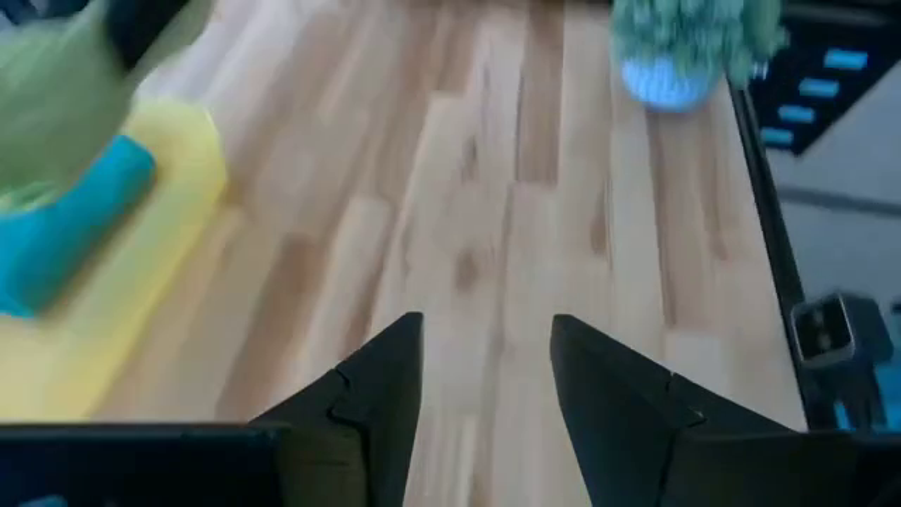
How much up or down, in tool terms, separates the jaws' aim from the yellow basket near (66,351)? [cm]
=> Down 10.2 centimeters.
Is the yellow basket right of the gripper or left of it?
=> Left.
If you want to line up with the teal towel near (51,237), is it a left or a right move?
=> Left.
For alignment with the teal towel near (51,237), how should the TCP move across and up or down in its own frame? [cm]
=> Left 28.0 centimeters, down 3.5 centimeters.
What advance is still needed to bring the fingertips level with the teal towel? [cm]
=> 19.0 centimeters.
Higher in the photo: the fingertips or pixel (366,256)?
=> Pixel (366,256).
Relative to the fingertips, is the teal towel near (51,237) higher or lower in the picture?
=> Higher.
